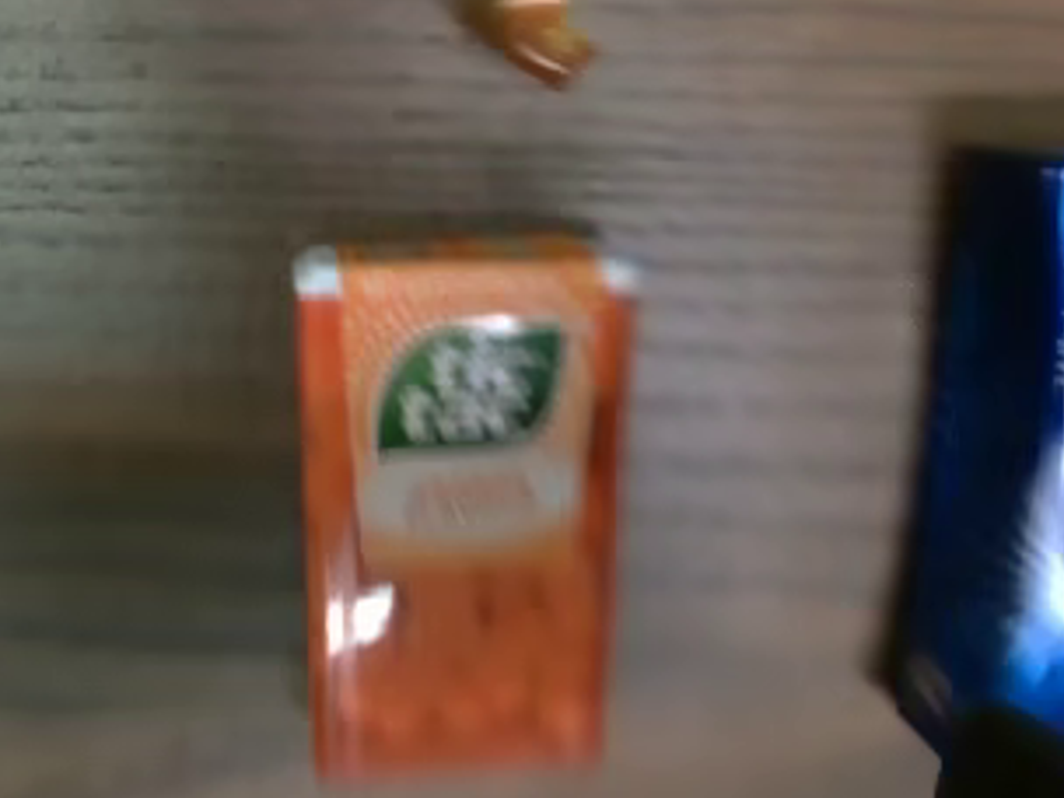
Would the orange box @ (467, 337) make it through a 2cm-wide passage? No
